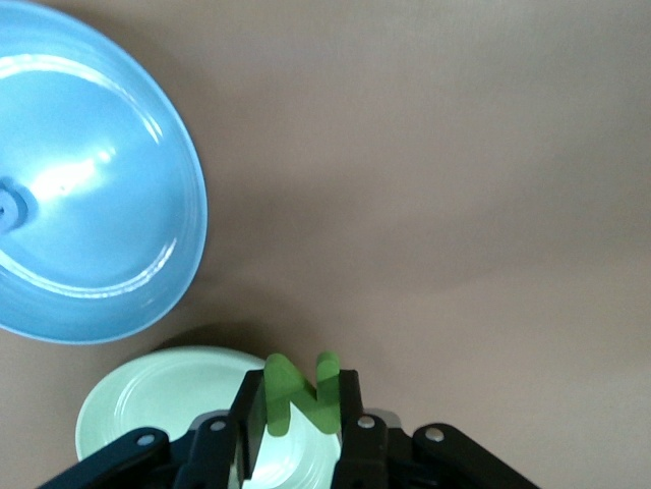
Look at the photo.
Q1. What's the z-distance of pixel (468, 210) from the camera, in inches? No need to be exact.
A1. It's roughly 10 in from the lens.

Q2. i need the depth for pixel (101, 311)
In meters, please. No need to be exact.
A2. 0.27 m, roughly.

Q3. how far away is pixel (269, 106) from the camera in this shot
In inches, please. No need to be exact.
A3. I'd estimate 9 in.

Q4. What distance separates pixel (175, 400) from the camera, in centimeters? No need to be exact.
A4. 30 cm.

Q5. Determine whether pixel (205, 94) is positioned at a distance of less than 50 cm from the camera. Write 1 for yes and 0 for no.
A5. 1

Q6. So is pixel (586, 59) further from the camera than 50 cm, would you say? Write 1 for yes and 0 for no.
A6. 0

